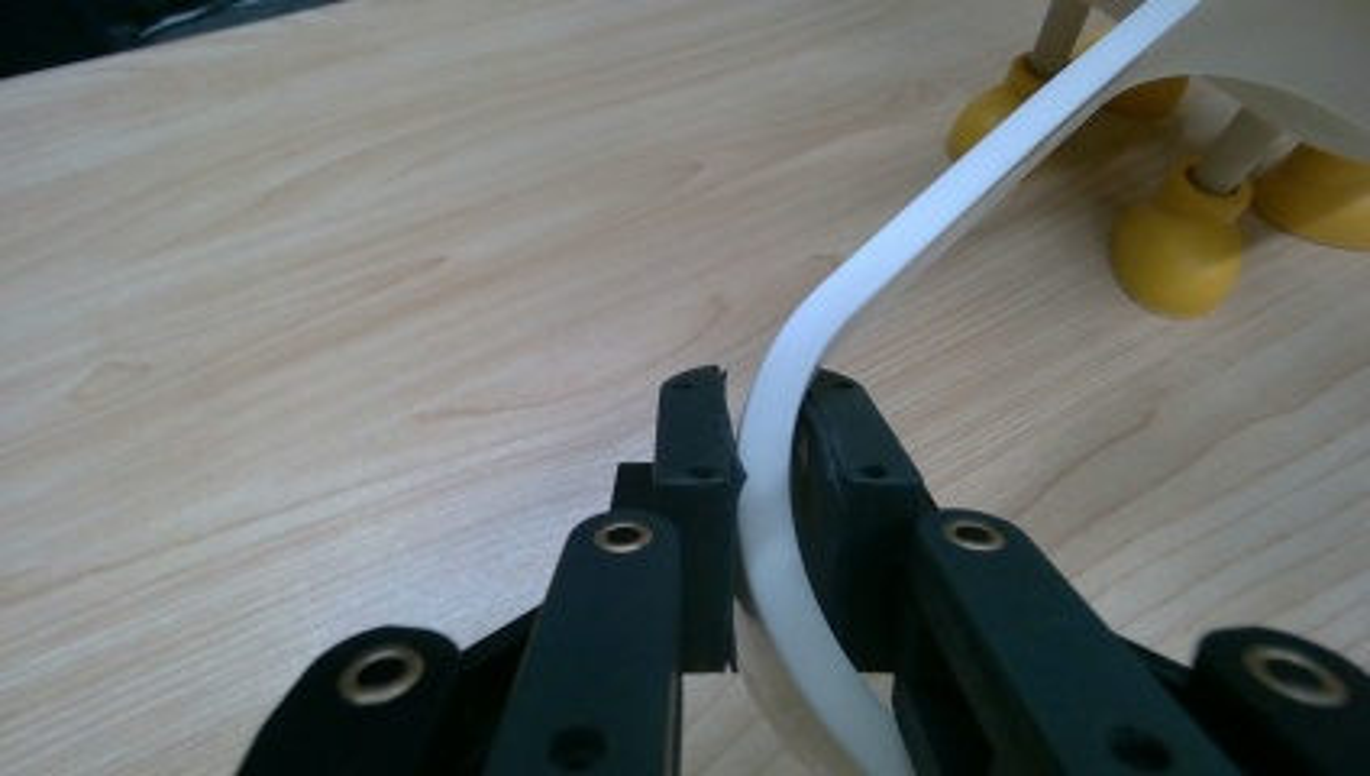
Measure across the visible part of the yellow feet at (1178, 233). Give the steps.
Real span ≈ 4.7 cm
Edges: (1167, 315), (1188, 164)
Span in pixels = √((1188 − 1167)² + (315 − 164)²) = 152 px
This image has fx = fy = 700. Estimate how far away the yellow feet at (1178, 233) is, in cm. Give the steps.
Distance = focal length × real span / span in pixels = 700 × 4.7 / 152 = 21.6 cm
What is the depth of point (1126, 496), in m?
0.188
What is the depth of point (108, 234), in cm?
23.8
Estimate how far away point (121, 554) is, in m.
0.178
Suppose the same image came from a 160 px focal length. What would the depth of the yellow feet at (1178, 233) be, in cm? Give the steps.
Distance = focal length × real span / span in pixels = 160 × 4.7 / 152 = 4.9 cm
